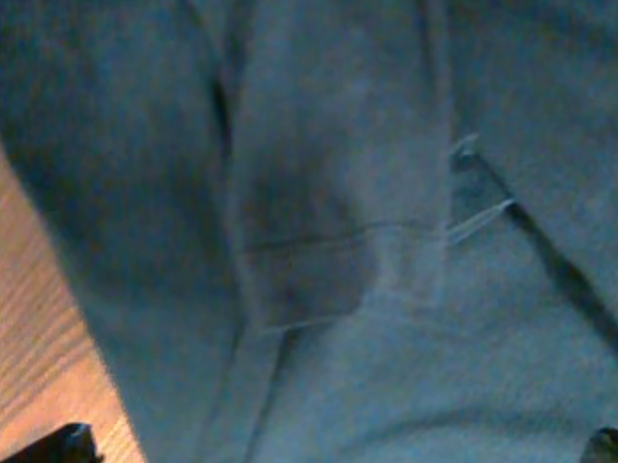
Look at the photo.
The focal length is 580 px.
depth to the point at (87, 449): 0.093 m
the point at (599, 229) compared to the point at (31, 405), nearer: the point at (599, 229)
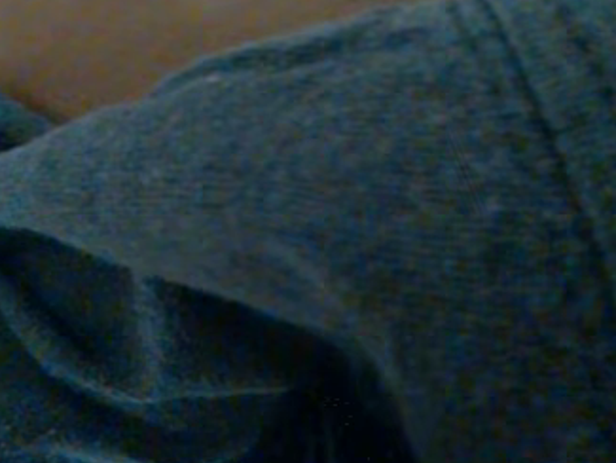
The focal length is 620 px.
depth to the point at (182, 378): 0.096 m
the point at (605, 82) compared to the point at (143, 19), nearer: the point at (605, 82)
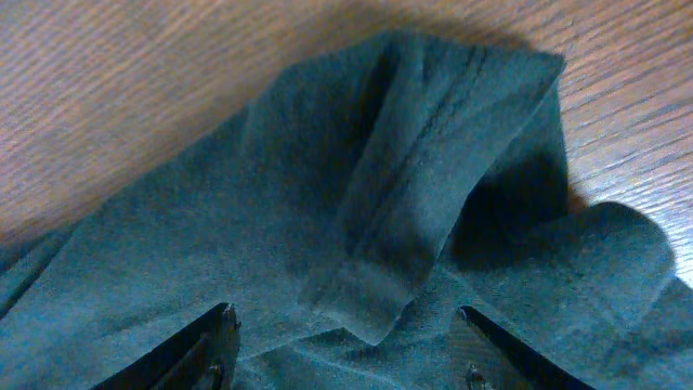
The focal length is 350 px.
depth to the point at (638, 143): 0.103 m
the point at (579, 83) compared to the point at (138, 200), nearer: the point at (579, 83)
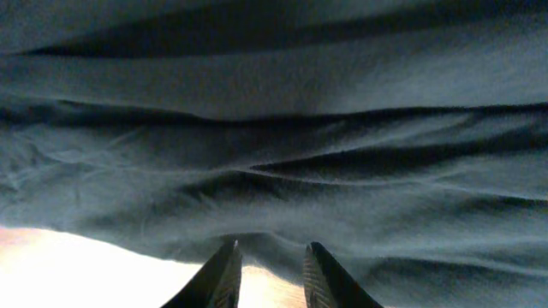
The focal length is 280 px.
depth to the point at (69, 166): 0.202 m
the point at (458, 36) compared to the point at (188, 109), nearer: the point at (458, 36)
